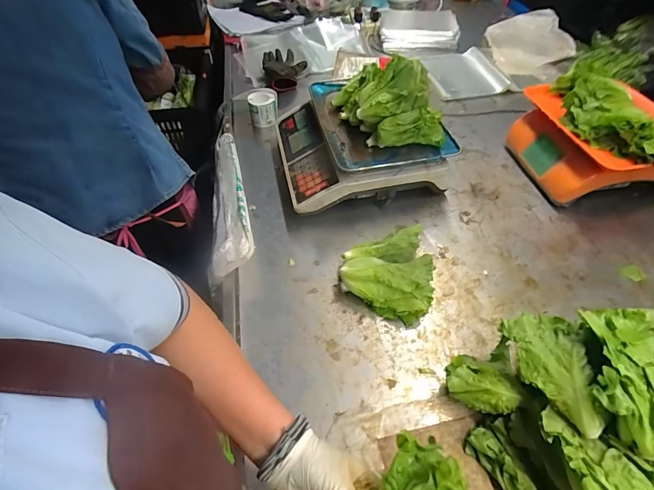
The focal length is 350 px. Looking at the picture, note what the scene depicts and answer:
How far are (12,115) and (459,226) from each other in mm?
783

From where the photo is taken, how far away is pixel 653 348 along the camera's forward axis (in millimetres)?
346

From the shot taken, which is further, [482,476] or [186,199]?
[186,199]

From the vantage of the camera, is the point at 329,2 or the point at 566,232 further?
the point at 329,2

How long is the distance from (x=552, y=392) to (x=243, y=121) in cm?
84.7

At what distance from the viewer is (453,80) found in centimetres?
119.8

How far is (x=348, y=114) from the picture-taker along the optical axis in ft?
2.340

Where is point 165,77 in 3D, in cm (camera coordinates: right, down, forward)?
(-35.6, -36.9, 76.5)

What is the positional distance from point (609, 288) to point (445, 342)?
1.023ft

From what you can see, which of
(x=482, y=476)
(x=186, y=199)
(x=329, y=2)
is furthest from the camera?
(x=329, y=2)

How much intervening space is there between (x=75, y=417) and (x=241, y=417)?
0.625 feet

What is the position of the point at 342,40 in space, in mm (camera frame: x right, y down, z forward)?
(50, -673, 1143)

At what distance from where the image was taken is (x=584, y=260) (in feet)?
2.058

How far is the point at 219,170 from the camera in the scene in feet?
2.373

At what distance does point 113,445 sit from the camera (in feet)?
0.607

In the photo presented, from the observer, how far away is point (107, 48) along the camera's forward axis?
2.068ft

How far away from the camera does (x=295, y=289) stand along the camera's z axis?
59.9 centimetres

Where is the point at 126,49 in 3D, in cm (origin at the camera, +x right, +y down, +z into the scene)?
(-40.1, -39.1, 69.8)

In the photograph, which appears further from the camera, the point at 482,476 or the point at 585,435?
the point at 482,476

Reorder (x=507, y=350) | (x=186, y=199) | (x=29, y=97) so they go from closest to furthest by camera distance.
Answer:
(x=507, y=350) → (x=29, y=97) → (x=186, y=199)

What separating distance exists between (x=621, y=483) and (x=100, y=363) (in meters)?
0.446

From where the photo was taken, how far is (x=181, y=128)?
101.2 centimetres

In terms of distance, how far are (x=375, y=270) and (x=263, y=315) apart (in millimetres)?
196
